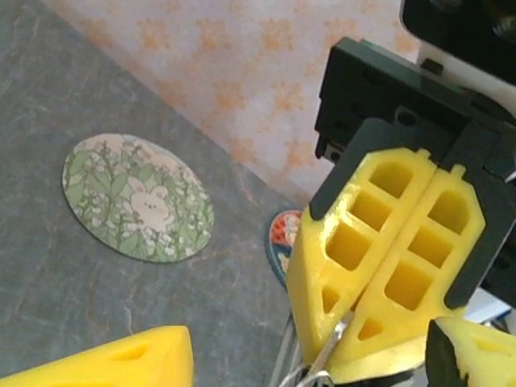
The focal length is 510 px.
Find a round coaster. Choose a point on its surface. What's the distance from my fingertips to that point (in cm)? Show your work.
Where the fingertips would meet: at (314, 344), depth: about 9.4 cm
Round coaster: at (133, 193), depth: about 57.2 cm
Forward = object depth - fingertip depth = 57.2 - 9.4 = 47.8 cm
Right of the fingertips: about -19.6 cm
Down from the fingertips: about 0.8 cm
Total distance = sqrt(forward^2 + right^2 + down^2) = sqrt(47.8^2 + (-19.6)^2 + 0.8^2) = 51.7 cm
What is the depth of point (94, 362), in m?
0.074
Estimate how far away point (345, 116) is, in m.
0.185
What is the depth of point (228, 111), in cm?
80.0
